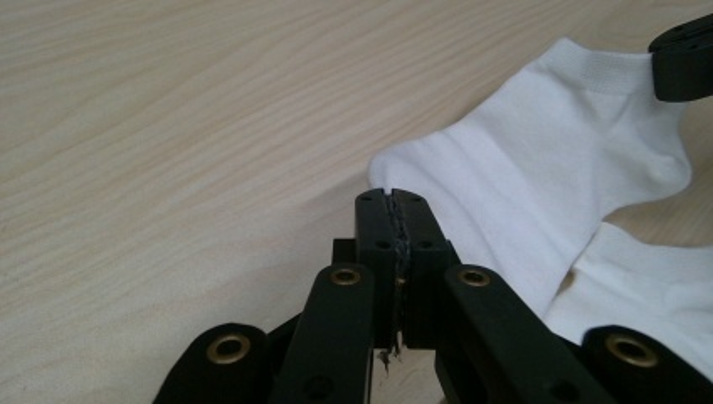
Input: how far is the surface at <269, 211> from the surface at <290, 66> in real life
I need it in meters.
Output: Straight line: 0.093 meters.
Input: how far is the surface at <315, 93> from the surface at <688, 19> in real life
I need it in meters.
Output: Straight line: 0.320 meters.
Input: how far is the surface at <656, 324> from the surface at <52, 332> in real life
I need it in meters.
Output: Straight line: 0.233 meters.
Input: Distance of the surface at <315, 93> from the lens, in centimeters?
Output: 19.8 centimeters, roughly.
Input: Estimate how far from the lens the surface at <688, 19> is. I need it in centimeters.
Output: It's roughly 29.5 centimeters from the lens.
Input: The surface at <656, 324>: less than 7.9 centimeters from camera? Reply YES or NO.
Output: NO.
